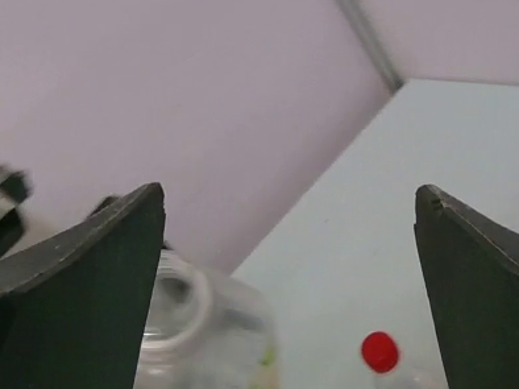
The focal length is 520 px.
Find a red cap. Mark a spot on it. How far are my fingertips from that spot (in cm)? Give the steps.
Where the fingertips would meet: at (288, 190), depth ≈ 14.9 cm
Red cap: at (380, 350), depth ≈ 43.9 cm
Forward = object depth - fingertip depth = 43.9 - 14.9 = 29.0 cm
Right of the fingertips ≈ 7.6 cm
Down from the fingertips ≈ 16.9 cm
Total distance = sqrt(forward^2 + right^2 + down^2) = sqrt(29.0^2 + 7.6^2 + 16.9^2) = 34.4 cm
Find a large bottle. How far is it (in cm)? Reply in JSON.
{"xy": [206, 380], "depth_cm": 22.3}
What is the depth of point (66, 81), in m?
0.80
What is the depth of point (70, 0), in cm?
78.3
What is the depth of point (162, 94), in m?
0.88
